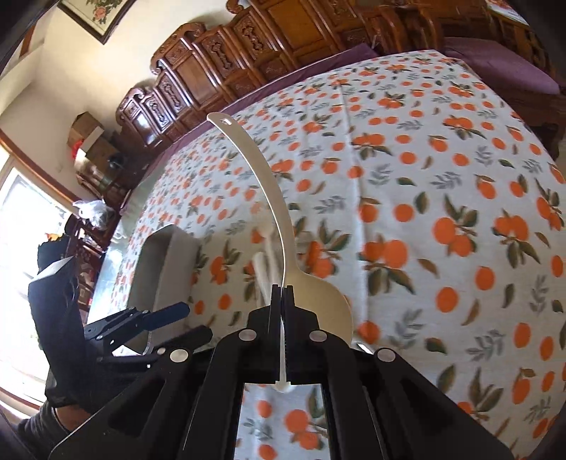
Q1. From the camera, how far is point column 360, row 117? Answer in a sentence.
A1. Point column 360, row 117 sits 29.1cm from the camera.

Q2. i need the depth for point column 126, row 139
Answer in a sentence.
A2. Measured from the camera, point column 126, row 139 is 153.8cm away.

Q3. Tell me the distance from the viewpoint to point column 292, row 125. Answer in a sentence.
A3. The image puts point column 292, row 125 at a depth of 37.7cm.

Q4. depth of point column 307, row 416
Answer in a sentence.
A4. The distance between the lens and point column 307, row 416 is 14.5cm.

